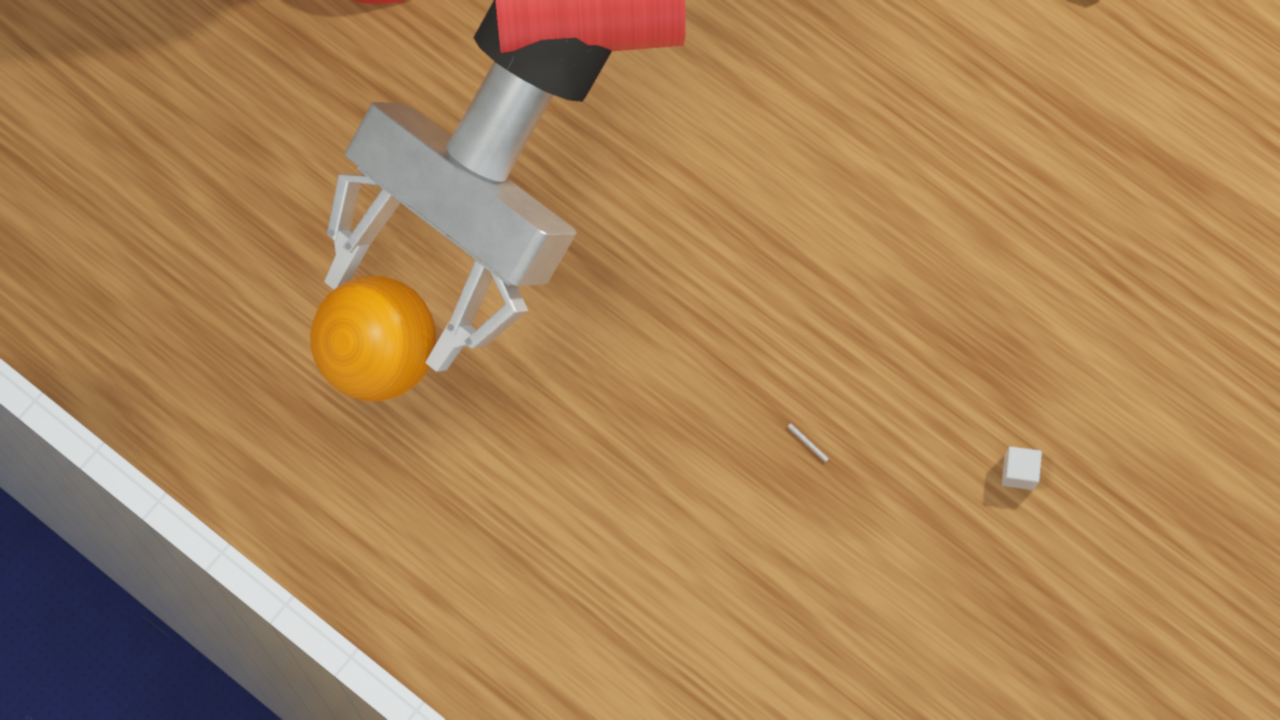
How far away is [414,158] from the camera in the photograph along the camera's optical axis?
4.798ft

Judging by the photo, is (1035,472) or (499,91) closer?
(499,91)

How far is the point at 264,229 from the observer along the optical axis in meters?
1.760

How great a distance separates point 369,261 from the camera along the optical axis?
1.753 meters

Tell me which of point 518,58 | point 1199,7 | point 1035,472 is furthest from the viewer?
point 1199,7

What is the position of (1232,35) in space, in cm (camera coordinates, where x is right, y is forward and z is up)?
(45.0, 181.5, 24.7)

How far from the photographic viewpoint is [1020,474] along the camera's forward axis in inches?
66.25

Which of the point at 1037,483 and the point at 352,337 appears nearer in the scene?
the point at 352,337

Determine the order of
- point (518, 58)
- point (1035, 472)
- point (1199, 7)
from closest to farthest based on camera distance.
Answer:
point (518, 58)
point (1035, 472)
point (1199, 7)

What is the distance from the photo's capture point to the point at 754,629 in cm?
167.1

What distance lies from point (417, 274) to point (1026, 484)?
46.6cm

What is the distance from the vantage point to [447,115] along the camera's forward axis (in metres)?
1.790

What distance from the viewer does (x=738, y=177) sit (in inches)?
69.92

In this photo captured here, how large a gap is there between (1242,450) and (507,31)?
654 mm

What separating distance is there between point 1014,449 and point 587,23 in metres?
0.491

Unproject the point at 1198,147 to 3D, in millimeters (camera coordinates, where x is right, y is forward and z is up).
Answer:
(418, 1786, 159)

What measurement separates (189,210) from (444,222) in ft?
1.235

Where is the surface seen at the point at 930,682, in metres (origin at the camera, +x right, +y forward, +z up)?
(0.202, 1.660, -0.224)

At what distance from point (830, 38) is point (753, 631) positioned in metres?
0.461

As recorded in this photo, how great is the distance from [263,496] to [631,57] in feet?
1.415

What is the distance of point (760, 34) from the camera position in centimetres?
181.2

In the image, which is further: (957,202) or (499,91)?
(957,202)

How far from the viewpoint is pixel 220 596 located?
57.98 inches
